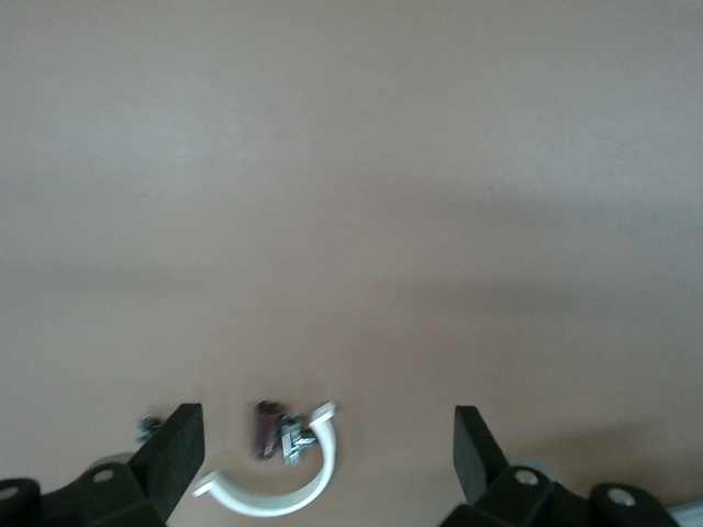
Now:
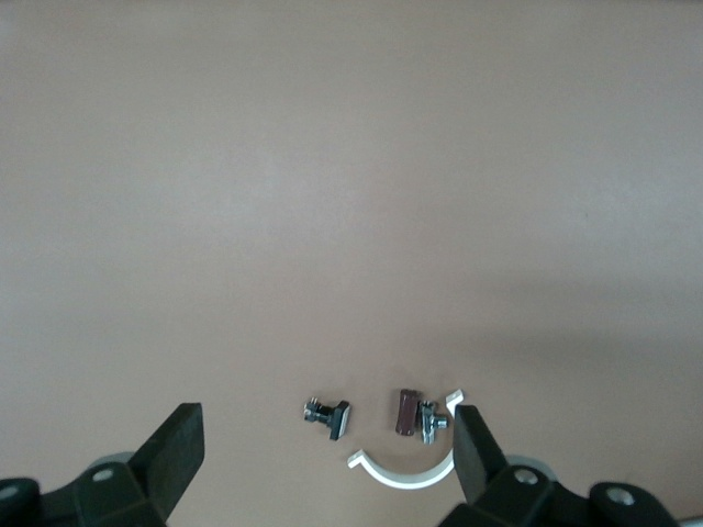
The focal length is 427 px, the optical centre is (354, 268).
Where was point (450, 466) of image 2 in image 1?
[319, 489]
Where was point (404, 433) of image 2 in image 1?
[262, 453]
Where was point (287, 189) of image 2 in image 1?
[91, 139]
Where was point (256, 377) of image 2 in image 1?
[73, 388]
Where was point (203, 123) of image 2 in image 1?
out of view
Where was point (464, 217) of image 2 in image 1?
[336, 187]
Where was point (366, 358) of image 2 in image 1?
[214, 365]
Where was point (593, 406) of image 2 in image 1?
[488, 418]
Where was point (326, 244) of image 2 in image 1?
[153, 218]
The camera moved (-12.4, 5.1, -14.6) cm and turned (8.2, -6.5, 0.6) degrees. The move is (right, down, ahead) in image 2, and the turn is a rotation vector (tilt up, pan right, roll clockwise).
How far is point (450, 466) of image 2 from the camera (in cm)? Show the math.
In image 1: (319, 489)
Lens distortion: small
Corrected for the turn = (319, 489) rotated by (-8.2, 6.5, -0.6) degrees = (369, 573)
Disparity in y = 573 - 466 = 107 px
Pixels from centre = 573 - 268 = 305 px
Depth = (focal length * move down - pixels from centre * move ahead) / disparity = (427 * 5.1 - 305 * (-14.6)) / 107 = (2177.7 - (-4453)) / 107 = 6630.7 / 107 = 62.0 cm
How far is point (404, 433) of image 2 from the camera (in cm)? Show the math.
In image 1: (262, 453)
Lens distortion: small
Corrected for the turn = (262, 453) rotated by (-8.2, 6.5, -0.6) degrees = (309, 527)
Disparity in x = 309 - 404 = -95 px
Pixels from centre = 309 - 354 = -45 px
Depth = (focal length * move right - pixels from centre * move ahead) / disparity = (427 * (-12.4) - (-45) * (-14.6)) / (-95) = (-5294.8 - 657) / (-95) = -5951.8 / (-95) = 62.7 cm
